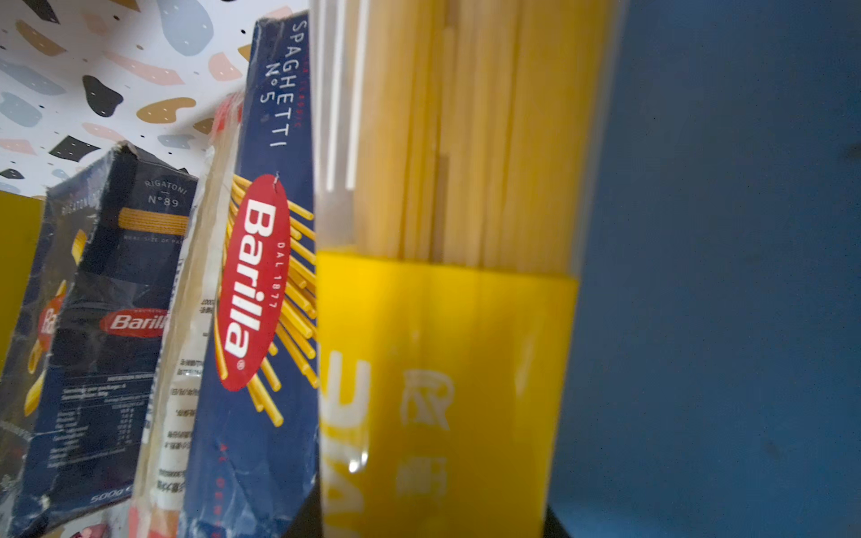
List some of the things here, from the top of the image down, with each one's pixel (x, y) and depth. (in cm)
- blue spaghetti box: [252, 466]; 10.8 cm
- clear plastic noodle package: [158, 493]; 13.8 cm

